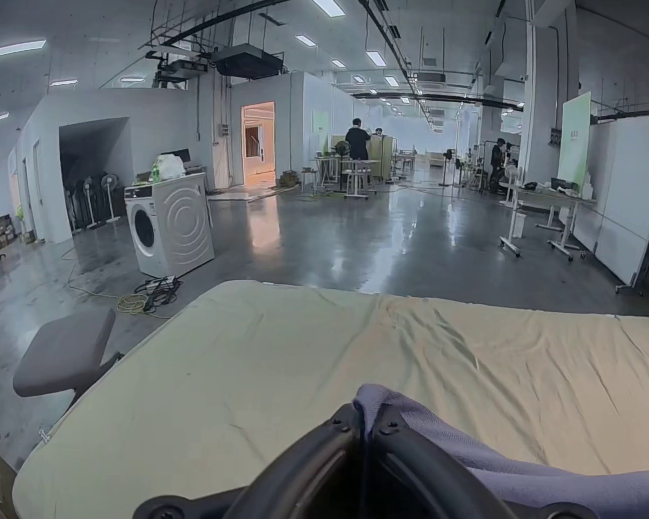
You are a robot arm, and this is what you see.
Give me the depth of point column 509, row 445. No need to be exact. -> approx. 0.4 m
Guess how far point column 252, row 382 is from the lens. No need to be exact. -> approx. 0.6 m
How far away from the viewer does point column 216, row 168 sit? No need to be exact. -> approx. 6.9 m
Estimate the distance between the camera and point column 533, row 445. No need to be exact. -> approx. 0.4 m
does the camera sit more than 15 m from point column 419, row 85
True or false? -> false
